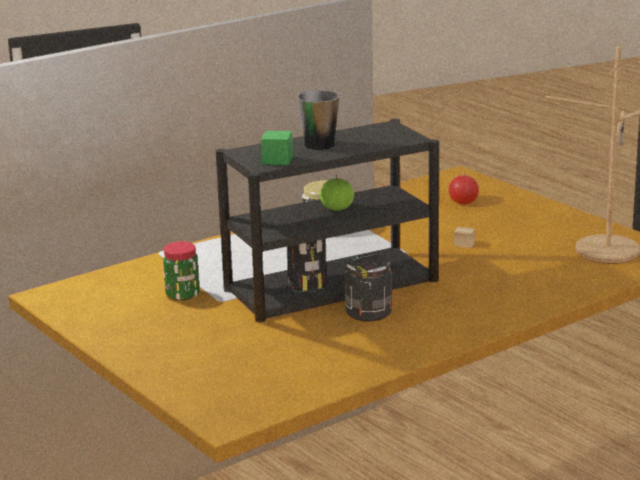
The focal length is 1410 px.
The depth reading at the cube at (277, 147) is 2.48 m.
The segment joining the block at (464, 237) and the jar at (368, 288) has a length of 0.40 m.
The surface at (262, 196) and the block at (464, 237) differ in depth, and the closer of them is the block at (464, 237).
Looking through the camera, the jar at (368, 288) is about 2.51 m away.
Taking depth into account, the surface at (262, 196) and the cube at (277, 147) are 0.95 m apart.
